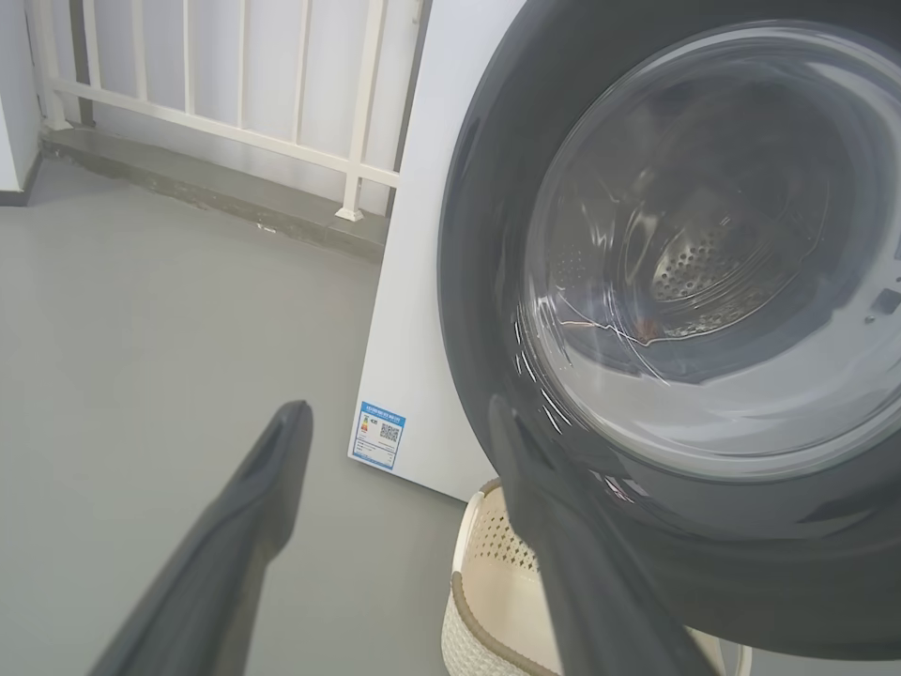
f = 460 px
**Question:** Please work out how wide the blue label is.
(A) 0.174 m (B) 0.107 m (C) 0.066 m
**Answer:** C

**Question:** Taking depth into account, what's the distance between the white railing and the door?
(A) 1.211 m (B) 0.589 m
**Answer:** A

